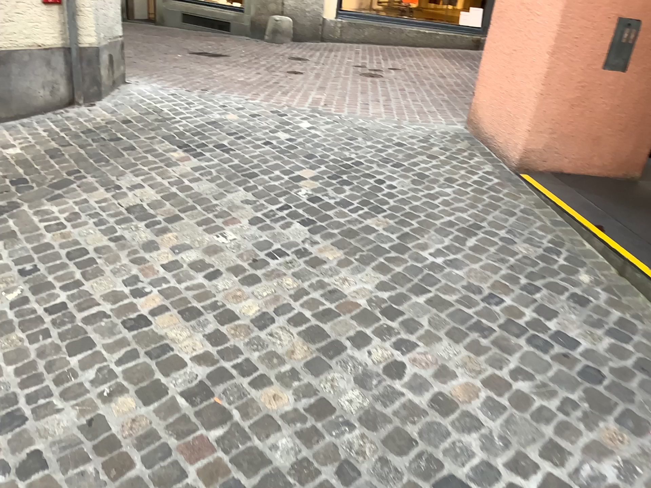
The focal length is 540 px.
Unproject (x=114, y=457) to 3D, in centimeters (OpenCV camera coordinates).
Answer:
(-63, 65, 164)

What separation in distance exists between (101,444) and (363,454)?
0.82 metres

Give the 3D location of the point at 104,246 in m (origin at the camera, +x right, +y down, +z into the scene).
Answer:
(-1.08, 0.01, 2.70)

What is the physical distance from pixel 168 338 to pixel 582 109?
9.56 feet

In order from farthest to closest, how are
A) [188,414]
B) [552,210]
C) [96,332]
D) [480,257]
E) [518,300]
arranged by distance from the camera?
[552,210] > [480,257] > [518,300] > [96,332] > [188,414]

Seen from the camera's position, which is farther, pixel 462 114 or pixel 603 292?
pixel 462 114

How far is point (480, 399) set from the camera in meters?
1.89

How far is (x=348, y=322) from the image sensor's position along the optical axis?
2240mm

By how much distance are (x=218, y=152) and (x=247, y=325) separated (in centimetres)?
193

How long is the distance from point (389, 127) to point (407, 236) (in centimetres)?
187

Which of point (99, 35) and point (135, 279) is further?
point (99, 35)

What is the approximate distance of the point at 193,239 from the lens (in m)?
2.78

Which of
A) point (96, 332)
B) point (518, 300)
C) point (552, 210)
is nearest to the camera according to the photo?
point (96, 332)

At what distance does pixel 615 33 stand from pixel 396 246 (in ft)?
6.41

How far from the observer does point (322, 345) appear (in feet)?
6.95

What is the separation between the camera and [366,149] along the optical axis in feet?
13.1

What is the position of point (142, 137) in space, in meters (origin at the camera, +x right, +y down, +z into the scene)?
(-1.33, -0.80, 4.03)

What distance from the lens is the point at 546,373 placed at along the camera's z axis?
201 cm

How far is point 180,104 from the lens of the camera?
15.6 feet

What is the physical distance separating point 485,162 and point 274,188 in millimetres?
1585

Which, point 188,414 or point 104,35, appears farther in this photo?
point 104,35

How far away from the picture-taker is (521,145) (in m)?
3.64

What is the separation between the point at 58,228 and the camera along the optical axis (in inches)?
112
